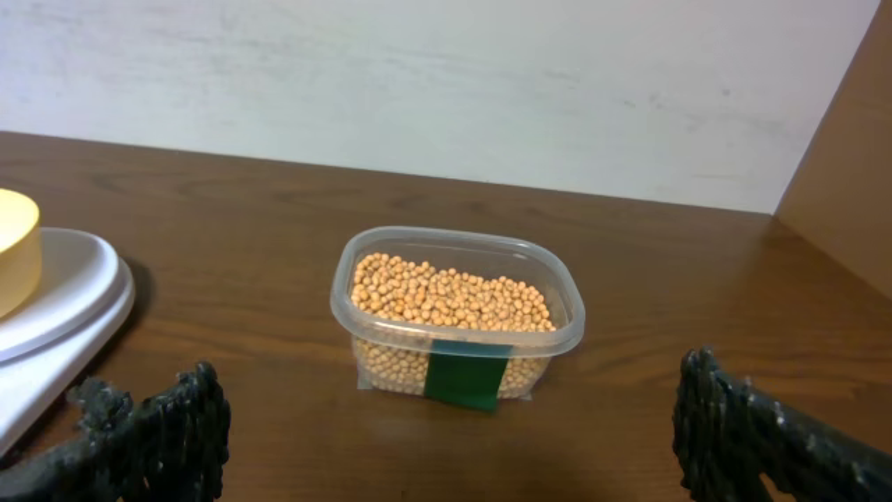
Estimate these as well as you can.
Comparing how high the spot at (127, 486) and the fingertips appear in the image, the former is lower.
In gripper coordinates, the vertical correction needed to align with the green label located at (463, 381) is 5 inches down.
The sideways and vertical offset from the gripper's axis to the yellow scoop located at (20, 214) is 10 inches left and 1 inch down.
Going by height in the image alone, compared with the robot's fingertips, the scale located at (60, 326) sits higher.
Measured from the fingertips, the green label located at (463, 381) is 7 inches away.
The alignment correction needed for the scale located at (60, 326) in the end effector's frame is 9 inches left and 3 inches down.
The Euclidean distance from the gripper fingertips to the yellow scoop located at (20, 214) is 13 inches.
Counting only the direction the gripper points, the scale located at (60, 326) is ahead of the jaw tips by 6 inches.
